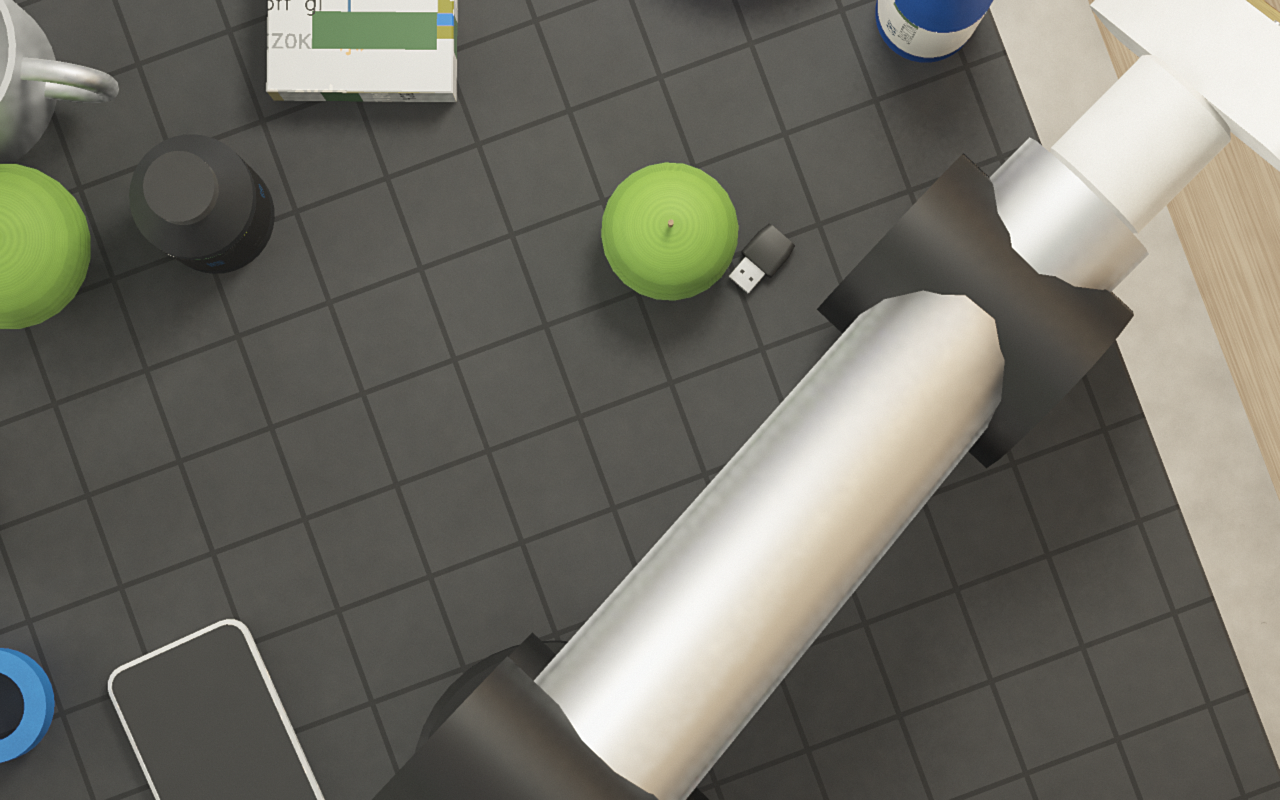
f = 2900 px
[request] Looking at the bottle at (201, 204), how wide is it, in m?
[reply] 0.05
[request] Give the depth of the bottle at (201, 204) relative to the camera. [m]
[reply] 1.22
